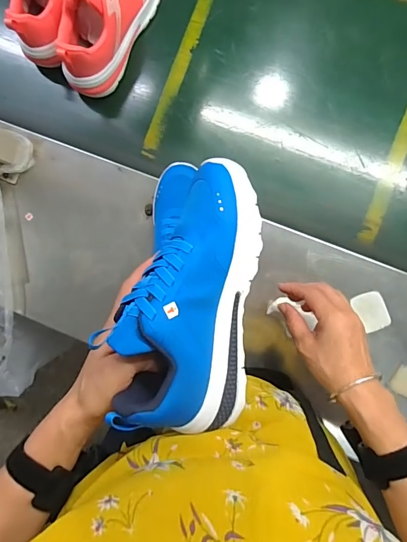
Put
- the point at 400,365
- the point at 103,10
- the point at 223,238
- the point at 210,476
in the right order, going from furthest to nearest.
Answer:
the point at 400,365 → the point at 103,10 → the point at 223,238 → the point at 210,476

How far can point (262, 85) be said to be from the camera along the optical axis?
579 mm

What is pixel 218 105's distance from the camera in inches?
22.92

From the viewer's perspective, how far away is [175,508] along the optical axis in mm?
247

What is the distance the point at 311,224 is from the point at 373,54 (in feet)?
0.892

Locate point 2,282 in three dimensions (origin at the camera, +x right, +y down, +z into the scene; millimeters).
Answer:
(-299, 16, 564)

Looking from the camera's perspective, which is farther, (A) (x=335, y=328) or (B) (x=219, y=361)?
(A) (x=335, y=328)

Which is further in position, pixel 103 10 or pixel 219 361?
pixel 103 10

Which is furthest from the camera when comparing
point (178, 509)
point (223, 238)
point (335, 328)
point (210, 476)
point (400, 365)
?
point (400, 365)

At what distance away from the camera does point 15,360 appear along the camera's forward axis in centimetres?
61.4

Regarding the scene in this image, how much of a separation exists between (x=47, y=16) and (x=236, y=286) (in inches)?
18.65

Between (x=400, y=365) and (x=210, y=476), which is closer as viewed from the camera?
(x=210, y=476)

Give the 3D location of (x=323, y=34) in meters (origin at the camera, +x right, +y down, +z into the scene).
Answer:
(0.180, -0.357, 0.573)

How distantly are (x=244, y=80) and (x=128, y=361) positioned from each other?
461 mm

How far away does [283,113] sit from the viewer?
58.0cm

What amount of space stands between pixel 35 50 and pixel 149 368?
497mm

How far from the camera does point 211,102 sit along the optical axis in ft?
1.910

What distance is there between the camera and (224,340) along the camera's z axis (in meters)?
0.336

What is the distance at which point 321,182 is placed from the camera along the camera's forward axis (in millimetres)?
587

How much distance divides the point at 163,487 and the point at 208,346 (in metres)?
0.107

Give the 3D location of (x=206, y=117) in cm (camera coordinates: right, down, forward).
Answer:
(0.4, -23.6, 58.3)

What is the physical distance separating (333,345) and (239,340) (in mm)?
129

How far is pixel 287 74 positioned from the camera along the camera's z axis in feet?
1.892
